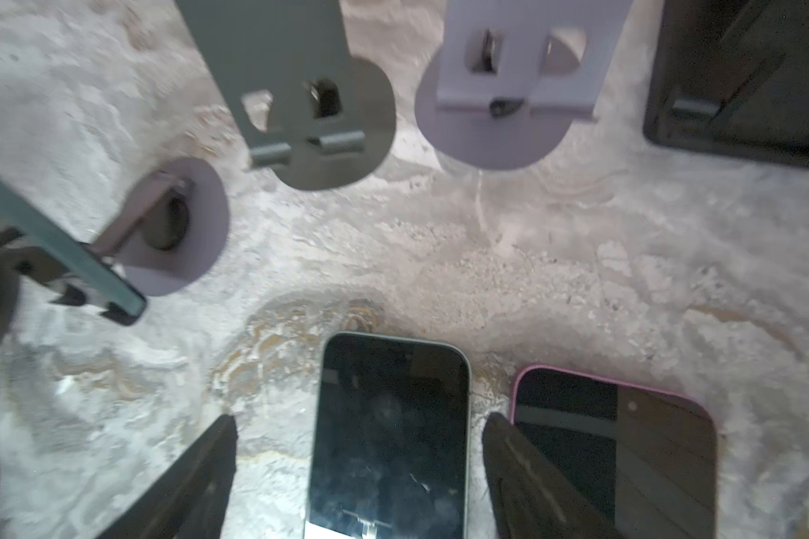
- Determine if the end effector, advanced 1 cm along its pointing direction, would still be short of the pink-edged phone near <626, 438>.
- Yes
- left/right distance from the fingertips to the pink-edged phone near <626, 438>
- Close to 10.6 cm to the right.
- Is it an upward or downward move in the gripper's image to point at the pink-edged phone near <626, 438>?
- Go down to aim at the pink-edged phone near <626, 438>.
